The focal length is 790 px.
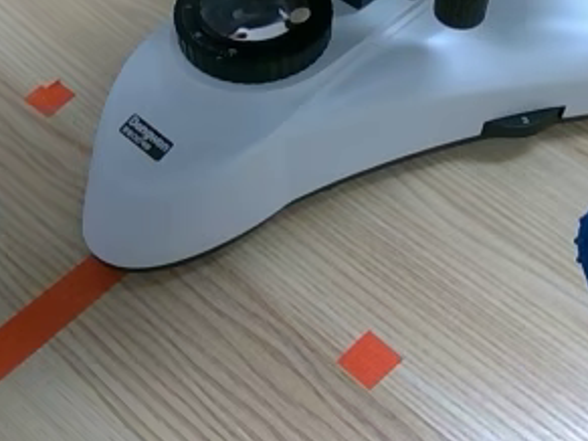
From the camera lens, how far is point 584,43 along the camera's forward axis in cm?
36.7

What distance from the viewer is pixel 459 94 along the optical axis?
35.5 centimetres

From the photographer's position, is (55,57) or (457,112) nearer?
(457,112)

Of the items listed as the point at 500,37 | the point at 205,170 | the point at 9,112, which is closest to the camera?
the point at 205,170

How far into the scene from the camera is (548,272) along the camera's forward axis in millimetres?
357

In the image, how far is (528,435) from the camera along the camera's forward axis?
31.5 cm

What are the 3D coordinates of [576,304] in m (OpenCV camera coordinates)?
(0.126, 0.037, 0.347)

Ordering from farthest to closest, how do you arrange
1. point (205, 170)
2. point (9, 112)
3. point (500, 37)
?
1. point (9, 112)
2. point (500, 37)
3. point (205, 170)

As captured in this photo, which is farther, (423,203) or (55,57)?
(55,57)

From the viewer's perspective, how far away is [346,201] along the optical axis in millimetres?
381

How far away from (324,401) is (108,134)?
143 mm

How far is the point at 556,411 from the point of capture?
0.32 metres

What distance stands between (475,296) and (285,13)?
149mm

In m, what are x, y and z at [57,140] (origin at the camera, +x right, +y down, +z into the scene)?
(-0.119, -0.040, 0.406)

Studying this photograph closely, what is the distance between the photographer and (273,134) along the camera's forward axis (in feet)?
1.06

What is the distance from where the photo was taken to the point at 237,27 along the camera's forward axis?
326mm

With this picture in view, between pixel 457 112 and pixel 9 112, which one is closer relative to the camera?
pixel 457 112

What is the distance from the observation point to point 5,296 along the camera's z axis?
0.35 meters

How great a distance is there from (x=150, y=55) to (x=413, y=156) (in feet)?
0.45

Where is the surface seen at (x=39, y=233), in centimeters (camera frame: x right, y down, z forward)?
(-11.7, 0.6, 37.4)

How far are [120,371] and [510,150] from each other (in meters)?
0.22

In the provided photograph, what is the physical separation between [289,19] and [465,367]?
164 millimetres

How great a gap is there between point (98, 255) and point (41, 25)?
0.536 feet
